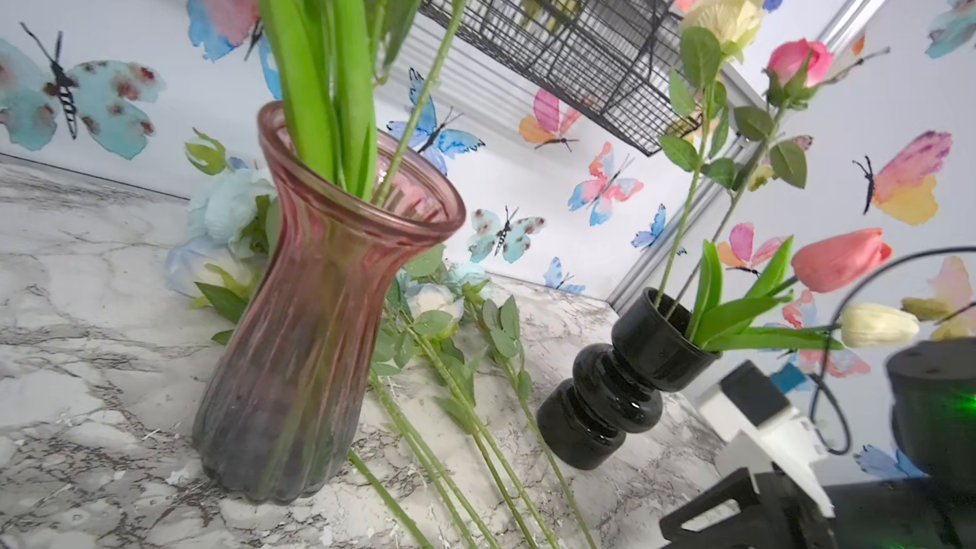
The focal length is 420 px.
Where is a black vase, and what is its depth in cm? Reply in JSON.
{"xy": [606, 402], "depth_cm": 41.9}
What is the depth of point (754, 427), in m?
0.27
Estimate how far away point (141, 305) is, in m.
0.34
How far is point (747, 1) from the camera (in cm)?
39.9
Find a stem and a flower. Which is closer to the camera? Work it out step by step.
Stem: at (394, 506), depth ≈ 32.2 cm
Flower: at (840, 259), depth ≈ 25.7 cm
Comparison: 25.7 < 32.2
Closer to the camera: flower
